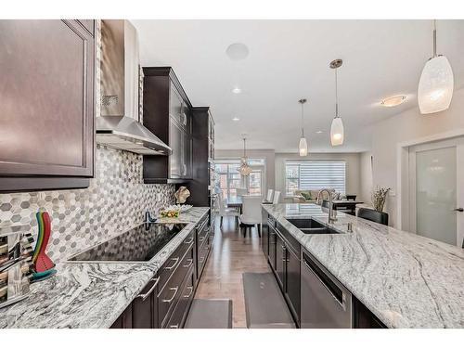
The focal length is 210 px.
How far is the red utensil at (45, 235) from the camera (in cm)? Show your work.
Endpoints: (40, 211), (45, 271)
Real size: about 29.3 cm
Size in the image = sqrt((45 - 40)^2 + (271 - 211)^2) = 60 px
Depth = focal length * real size / size in the image = 210 * 29.3 / 60 = 102.5 cm
